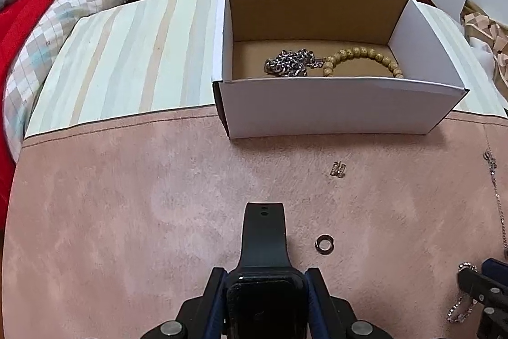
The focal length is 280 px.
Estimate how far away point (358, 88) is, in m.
0.159
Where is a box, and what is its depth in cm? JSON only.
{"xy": [258, 19], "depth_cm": 22.2}
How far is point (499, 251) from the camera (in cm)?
19.0
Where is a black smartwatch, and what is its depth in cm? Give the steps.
Position in the image: (266, 292)
Edges: (226, 278), (304, 278)
Size in the image = 304 - 226 = 78 px
Real size ≈ 3.0 cm
Distance = focal length · real size / size in the image = 280 · 3.0 / 78 = 10.8 cm
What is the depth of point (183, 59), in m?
0.243
